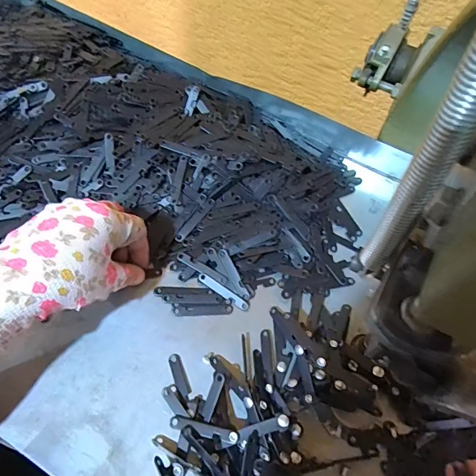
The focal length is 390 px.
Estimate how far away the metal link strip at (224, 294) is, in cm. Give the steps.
Opposite edges: (198, 276), (249, 308)
True size ≈ 5.3 cm
Size in the image = √((249 - 198)² + (308 - 276)²) = 60 px
Distance = focal length × true size / size in the image = 390 × 5.3 / 60 = 34.5 cm
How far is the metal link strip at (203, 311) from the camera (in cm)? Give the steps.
Opposite edges: (173, 311), (233, 310)
True size ≈ 5.3 cm
Size in the image = √((233 - 173)² + (311 - 310)²) = 60 px
Distance = focal length × true size / size in the image = 390 × 5.3 / 60 = 34.5 cm
